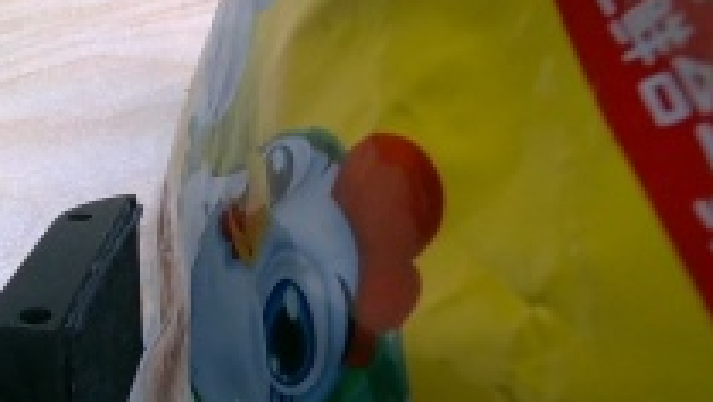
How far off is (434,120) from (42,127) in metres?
0.122

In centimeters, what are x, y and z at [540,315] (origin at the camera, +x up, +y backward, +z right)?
(-0.8, -5.4, 1.3)

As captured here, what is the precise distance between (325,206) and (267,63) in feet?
0.066

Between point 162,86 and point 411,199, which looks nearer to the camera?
point 411,199

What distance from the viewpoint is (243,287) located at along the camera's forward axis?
7.9cm

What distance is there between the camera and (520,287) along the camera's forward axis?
0.055 m

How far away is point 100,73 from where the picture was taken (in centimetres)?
17.3

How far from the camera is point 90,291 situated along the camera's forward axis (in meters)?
0.083

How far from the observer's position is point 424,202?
0.203 feet

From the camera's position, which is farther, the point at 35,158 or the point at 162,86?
the point at 162,86

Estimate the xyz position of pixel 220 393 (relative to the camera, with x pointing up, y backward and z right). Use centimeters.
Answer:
(-2.2, -8.2, -1.6)

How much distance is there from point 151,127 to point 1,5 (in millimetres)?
47

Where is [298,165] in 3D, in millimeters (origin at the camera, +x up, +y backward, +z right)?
(3, -73, -6)

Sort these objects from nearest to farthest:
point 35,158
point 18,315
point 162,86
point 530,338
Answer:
point 530,338 → point 18,315 → point 35,158 → point 162,86

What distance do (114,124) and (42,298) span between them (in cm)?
9.4

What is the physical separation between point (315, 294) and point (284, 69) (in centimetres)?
2.4

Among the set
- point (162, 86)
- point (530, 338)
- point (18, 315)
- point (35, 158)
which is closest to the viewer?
point (530, 338)

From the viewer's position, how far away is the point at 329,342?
0.218 ft

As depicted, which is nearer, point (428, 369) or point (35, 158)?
point (428, 369)

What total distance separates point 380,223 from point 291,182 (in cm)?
1.3

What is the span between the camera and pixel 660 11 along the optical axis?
0.053 metres

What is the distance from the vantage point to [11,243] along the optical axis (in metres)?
0.141

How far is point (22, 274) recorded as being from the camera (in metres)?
0.084
